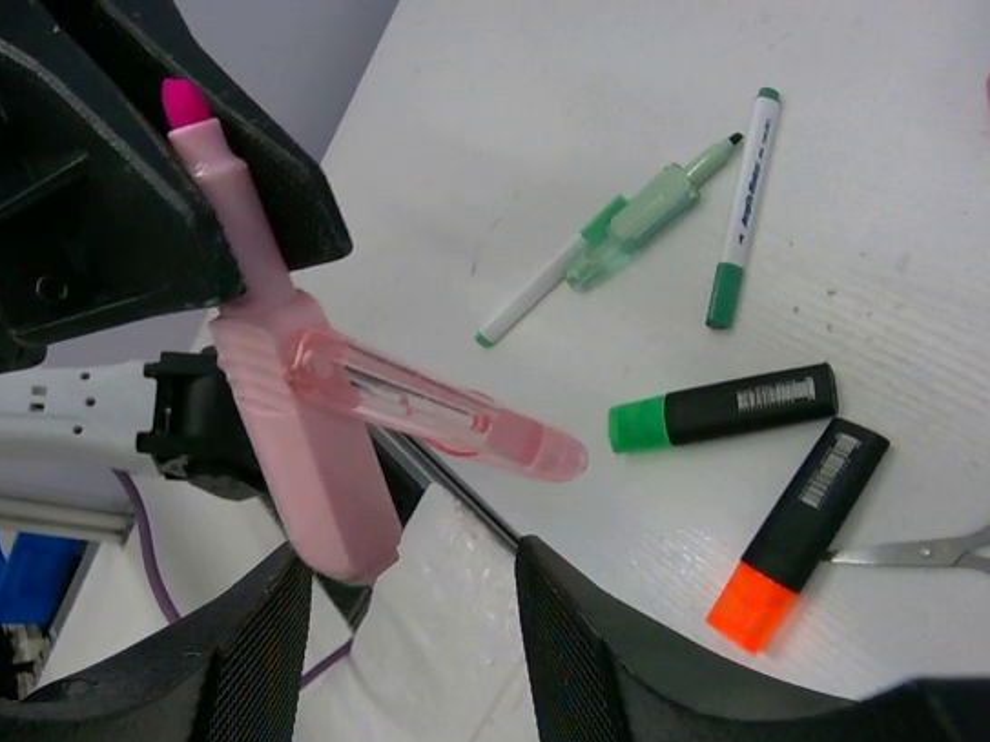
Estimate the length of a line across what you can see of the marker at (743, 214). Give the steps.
Physical size ≈ 12.3 cm
Edges: (718, 328), (772, 90)
Size in pixels = √((772 - 718)² + (328 - 90)²) = 244 px
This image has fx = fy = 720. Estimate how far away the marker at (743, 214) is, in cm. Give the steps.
Distance = focal length · physical size / size in pixels = 720 · 12.3 / 244 = 36.3 cm
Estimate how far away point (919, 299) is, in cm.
29.3
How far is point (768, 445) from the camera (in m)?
0.325
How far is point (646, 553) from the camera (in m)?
0.356
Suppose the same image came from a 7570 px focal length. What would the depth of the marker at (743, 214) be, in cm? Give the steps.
Distance = focal length · physical size / size in pixels = 7570 · 12.3 / 244 = 381.6 cm
